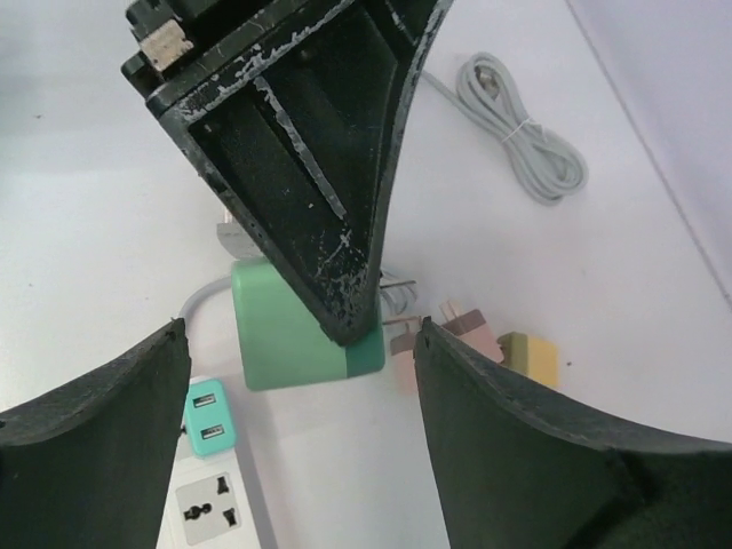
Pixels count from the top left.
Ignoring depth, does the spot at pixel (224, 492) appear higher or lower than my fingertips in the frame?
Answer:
Lower.
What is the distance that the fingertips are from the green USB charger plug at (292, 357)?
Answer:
About 0.9 cm.
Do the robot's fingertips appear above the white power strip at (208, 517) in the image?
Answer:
Yes.
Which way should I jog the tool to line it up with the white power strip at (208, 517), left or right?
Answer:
Left.
